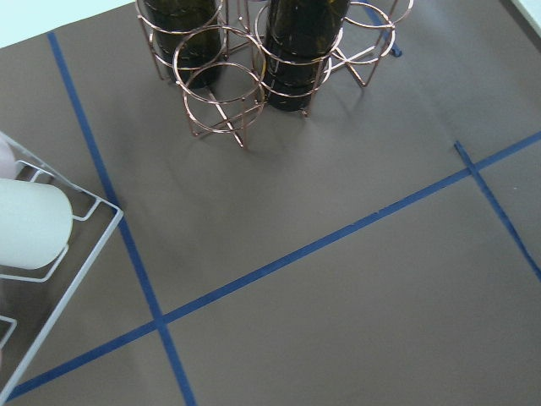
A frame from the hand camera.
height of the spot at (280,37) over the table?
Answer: Roughly 4.7 inches
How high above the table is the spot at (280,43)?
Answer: Roughly 4.4 inches
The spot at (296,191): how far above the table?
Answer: Roughly 0.0 inches
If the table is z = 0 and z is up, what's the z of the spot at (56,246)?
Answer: Roughly 3.7 inches
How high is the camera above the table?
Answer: Roughly 17.0 inches
